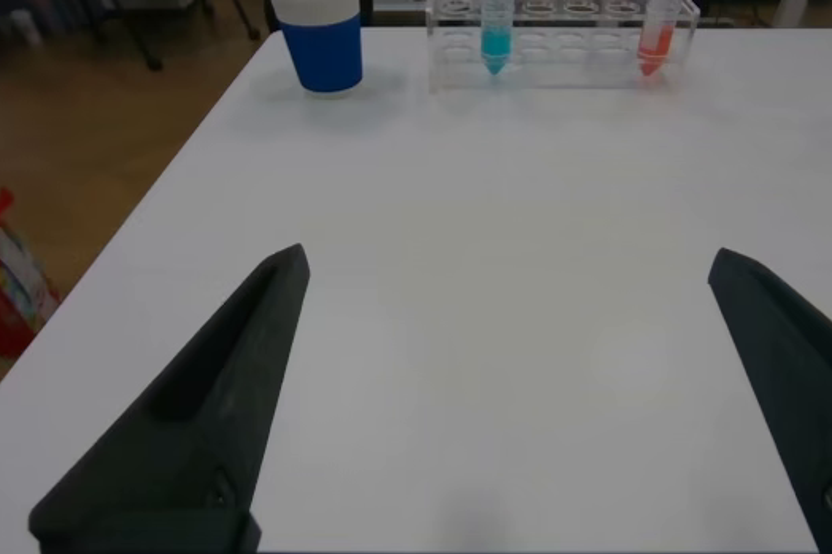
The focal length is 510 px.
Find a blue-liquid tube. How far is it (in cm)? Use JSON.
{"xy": [494, 42], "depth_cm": 45.7}
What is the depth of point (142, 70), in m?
2.206
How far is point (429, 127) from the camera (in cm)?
44.0
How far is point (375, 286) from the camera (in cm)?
31.1
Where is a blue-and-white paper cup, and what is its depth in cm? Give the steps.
Pixel: (321, 23)
Edge pixels: (288, 46), (359, 46)
Apparent size = 359 - 288 = 71 px
True size ≈ 6.1 cm
Distance from the camera = focal length * true size / apparent size = 510 * 6.1 / 71 = 43.8 cm
